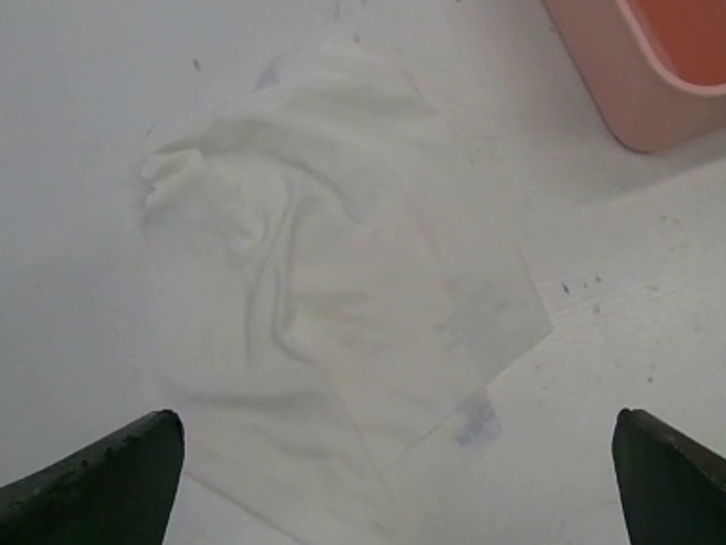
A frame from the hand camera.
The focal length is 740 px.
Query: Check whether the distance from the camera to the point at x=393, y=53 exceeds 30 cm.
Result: Yes.
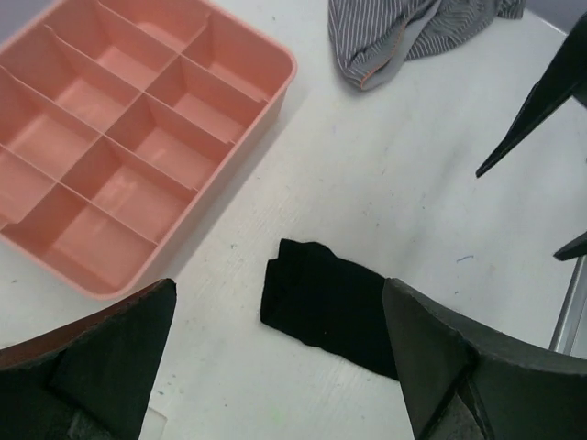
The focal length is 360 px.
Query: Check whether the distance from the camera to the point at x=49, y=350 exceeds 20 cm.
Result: No.
